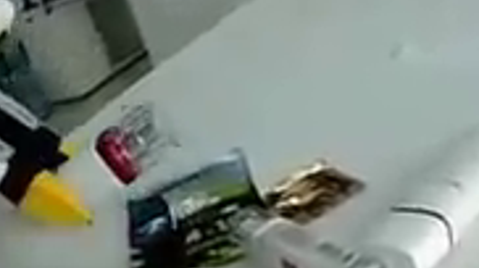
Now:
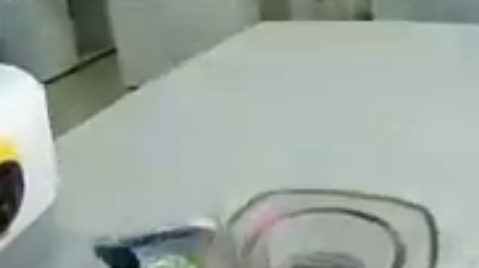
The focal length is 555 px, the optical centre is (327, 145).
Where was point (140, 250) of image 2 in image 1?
[169, 194]
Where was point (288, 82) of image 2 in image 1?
[304, 28]
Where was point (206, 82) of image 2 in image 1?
[226, 45]
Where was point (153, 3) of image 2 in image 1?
out of view
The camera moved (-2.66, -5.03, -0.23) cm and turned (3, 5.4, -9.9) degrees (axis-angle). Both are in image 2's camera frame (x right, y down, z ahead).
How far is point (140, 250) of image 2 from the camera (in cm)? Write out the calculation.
Match in image 1: (169, 194)
Lens distortion: too large to triangulate
Depth ≈ 45.9 cm
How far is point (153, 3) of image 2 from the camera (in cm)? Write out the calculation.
Match in image 1: out of view, so can't triangulate
Depth ≈ 284.4 cm
